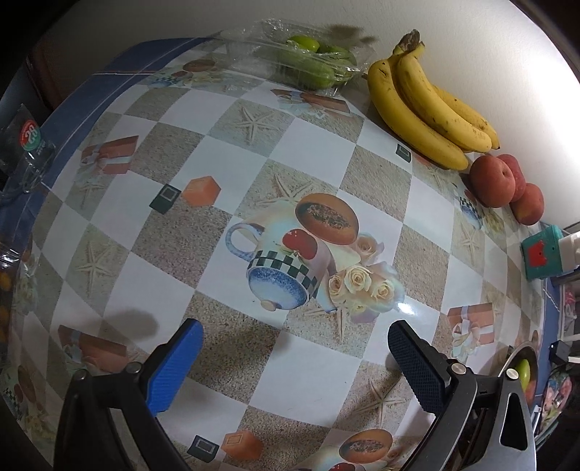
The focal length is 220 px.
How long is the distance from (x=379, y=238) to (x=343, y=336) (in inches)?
3.30

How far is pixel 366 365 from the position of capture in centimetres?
14.9

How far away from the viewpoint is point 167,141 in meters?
0.168

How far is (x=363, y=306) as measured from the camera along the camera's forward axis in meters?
0.160

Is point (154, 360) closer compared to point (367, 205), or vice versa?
point (154, 360)

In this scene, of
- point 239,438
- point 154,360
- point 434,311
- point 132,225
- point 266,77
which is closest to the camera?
point 154,360

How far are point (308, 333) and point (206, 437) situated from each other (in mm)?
116

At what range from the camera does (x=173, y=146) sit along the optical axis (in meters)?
0.168

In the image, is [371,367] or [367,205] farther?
[367,205]

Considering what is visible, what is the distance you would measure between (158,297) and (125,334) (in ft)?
0.142

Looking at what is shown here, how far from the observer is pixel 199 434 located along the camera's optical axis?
0.114 metres

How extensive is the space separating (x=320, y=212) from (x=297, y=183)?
3.1 centimetres

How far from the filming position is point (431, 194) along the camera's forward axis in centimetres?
19.9

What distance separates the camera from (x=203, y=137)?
17.4cm

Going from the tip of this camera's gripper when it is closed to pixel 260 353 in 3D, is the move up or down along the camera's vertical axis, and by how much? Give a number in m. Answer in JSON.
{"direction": "down", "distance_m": 0.032}

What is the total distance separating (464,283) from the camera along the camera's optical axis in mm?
181

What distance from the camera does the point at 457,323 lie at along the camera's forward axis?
0.556 feet

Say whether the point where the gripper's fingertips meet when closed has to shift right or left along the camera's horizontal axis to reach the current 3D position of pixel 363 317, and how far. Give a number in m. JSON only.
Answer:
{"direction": "right", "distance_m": 0.053}

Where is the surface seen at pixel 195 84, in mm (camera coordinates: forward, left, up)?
(193, 119, 209)

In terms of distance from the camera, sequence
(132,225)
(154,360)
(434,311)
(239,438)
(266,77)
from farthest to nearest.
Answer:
(266,77) → (434,311) → (132,225) → (239,438) → (154,360)

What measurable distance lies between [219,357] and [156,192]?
140 millimetres

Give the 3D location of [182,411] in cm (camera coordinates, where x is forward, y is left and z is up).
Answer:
(11.8, 8.1, -11.4)

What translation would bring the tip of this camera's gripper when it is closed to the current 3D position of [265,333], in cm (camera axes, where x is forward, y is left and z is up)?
(1.5, 1.9, -1.9)

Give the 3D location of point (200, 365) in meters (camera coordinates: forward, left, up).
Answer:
(0.131, 0.065, -0.076)

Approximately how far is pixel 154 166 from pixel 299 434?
0.254 metres

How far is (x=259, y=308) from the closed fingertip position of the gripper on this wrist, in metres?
0.030

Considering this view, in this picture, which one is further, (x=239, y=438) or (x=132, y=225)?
(x=132, y=225)
